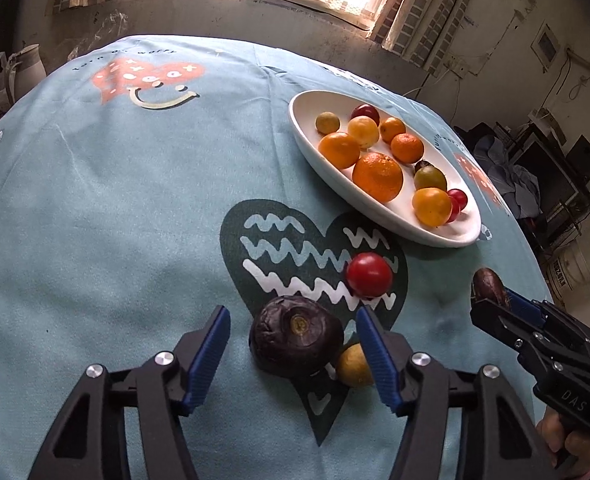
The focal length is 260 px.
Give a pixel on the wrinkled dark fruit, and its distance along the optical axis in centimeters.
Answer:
(295,338), 11.5 centimeters

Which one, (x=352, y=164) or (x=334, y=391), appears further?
(x=352, y=164)

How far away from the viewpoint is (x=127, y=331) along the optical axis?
0.10 metres

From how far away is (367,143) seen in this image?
26.6 cm

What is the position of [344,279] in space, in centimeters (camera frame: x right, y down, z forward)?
(3.4, 2.7, 17.0)

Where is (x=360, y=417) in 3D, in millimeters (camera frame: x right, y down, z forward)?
(38, 102, 117)

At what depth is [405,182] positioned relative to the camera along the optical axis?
0.27m

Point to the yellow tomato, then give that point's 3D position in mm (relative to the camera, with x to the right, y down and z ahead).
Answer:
[431, 207], at (127, -31, 212)

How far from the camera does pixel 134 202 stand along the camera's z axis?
14.0cm

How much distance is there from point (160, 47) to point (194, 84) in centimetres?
20.3

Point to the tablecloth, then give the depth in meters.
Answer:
(85, 208), 0.122 meters

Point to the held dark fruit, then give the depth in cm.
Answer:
(486, 281), 12.7 cm

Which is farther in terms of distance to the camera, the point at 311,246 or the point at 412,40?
the point at 412,40

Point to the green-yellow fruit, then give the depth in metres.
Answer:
(430, 179), 0.245 metres

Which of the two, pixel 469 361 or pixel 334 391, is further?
pixel 469 361

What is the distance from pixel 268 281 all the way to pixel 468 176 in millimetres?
415

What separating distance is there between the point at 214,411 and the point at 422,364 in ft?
0.31

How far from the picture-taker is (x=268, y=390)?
0.11 meters

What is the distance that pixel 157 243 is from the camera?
0.13m

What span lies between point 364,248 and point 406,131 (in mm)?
255

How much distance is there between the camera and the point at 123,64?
22.3 centimetres

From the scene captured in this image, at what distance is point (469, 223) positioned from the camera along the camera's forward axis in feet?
0.80

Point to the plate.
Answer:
[299,121]
